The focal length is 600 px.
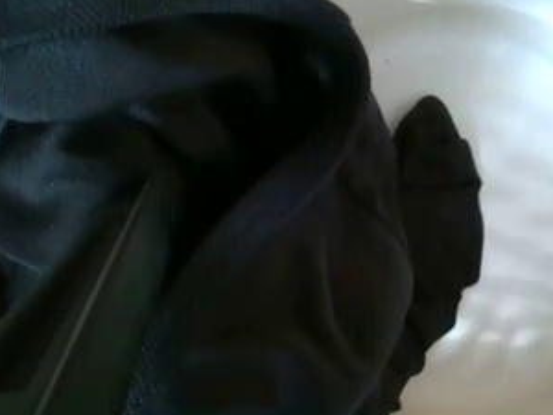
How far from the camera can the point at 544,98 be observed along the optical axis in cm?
42.7

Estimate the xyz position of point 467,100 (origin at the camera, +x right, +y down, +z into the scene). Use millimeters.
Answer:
(141, -79, 429)

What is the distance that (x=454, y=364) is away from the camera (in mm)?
436

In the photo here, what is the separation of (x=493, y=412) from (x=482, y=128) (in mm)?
210

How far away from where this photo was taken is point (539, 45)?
41.8 centimetres

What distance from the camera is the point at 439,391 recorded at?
43.3cm

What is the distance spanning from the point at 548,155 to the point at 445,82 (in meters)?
0.10

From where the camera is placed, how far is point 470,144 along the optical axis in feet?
1.42

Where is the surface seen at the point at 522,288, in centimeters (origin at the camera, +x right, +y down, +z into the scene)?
(18.9, 6.2, 43.8)

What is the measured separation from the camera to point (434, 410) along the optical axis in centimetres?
42.0

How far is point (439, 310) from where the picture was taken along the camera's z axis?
1.375 ft

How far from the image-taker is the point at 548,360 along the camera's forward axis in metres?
0.43

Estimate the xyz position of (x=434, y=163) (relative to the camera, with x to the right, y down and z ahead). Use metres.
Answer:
(0.114, -0.032, 0.419)

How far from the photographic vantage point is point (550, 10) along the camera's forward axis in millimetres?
400
